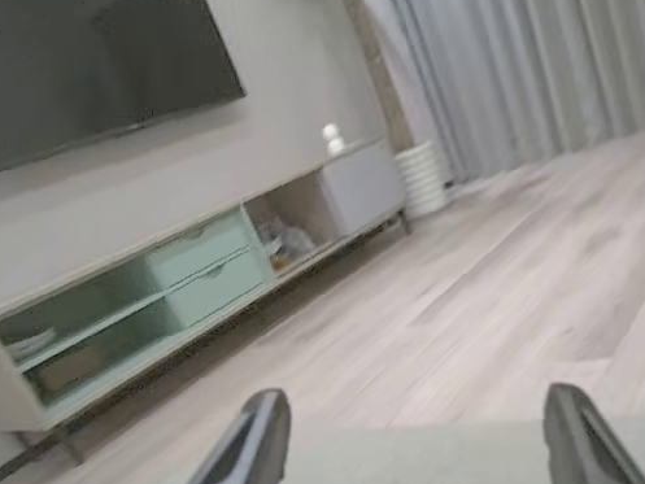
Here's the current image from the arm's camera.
Of the wood floor at x=483, y=305 and the spot at pixel x=95, y=21, the camera is farther from the spot at pixel x=95, y=21.
The direct distance between the spot at pixel x=95, y=21 and the dark TV at x=48, y=33 works out to 19 cm.
Ranking the spot at pixel x=212, y=283 and the spot at pixel x=291, y=59 by depth, the farther comes out as the spot at pixel x=291, y=59.
From the camera's viewpoint, the closer of the spot at pixel x=585, y=105 and the spot at pixel x=39, y=156 is the spot at pixel x=39, y=156.
The distance from the camera to the dark TV at x=48, y=33 is 241 cm.
The distance between the lens and the spot at pixel x=110, y=344 is 227 cm.
